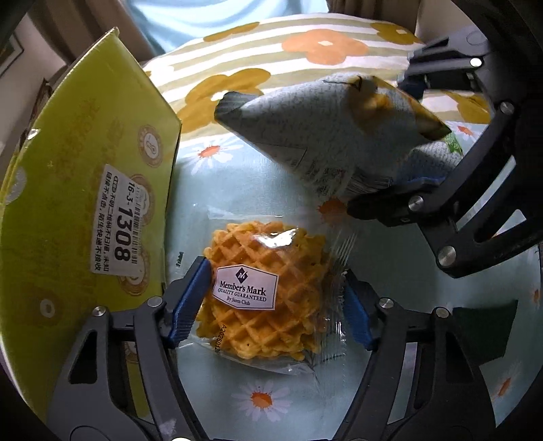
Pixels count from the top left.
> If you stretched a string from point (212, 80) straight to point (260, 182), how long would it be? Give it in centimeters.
approx. 57.6 cm
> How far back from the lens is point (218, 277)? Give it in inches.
approx. 4.3 in
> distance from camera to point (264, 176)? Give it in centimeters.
approx. 16.2 cm
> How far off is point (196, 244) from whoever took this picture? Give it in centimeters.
approx. 14.4 cm
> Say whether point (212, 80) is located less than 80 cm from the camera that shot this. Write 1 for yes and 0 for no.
1
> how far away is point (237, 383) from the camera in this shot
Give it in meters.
approx. 0.104 m
